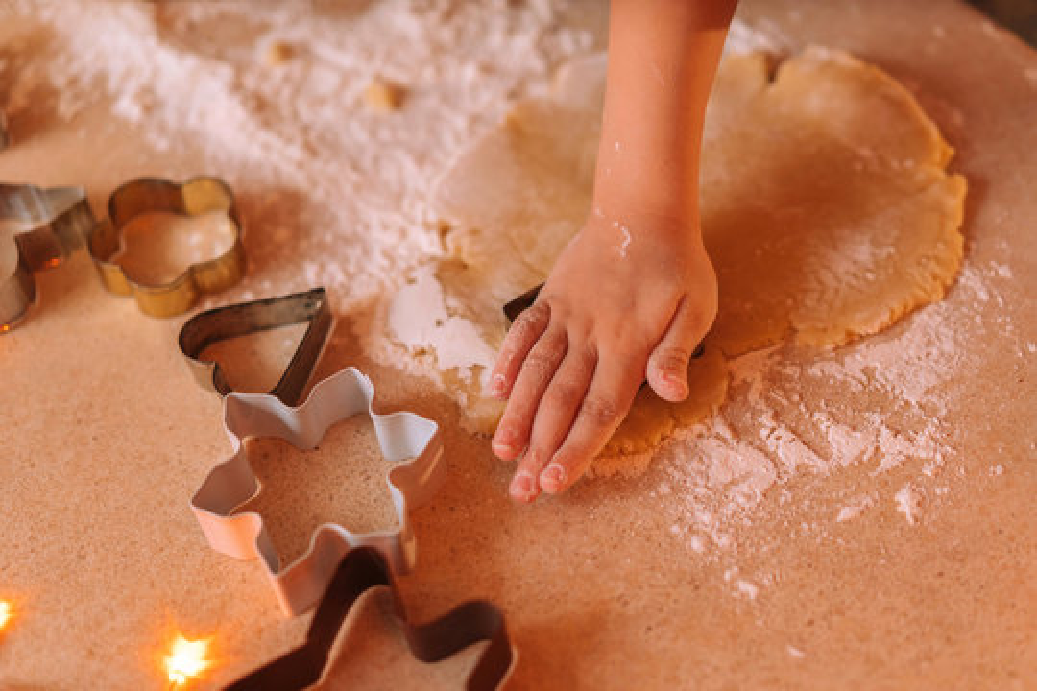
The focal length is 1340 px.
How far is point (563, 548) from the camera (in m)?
0.490
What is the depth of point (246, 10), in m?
0.732
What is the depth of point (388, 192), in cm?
62.2
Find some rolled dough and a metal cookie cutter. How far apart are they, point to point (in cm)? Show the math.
Rolled dough: at (767, 214), depth ~ 58.7 cm
Metal cookie cutter: at (308, 436), depth ~ 51.7 cm
Offset in the image plane ~ 21.2 cm
Depth offset = 58.7 - 51.7 = 7.0 cm
Straight-line distance = sqrt(offset in the image plane**2 + depth offset**2) = sqrt(21.2**2 + 7.0**2) = 22.3 cm
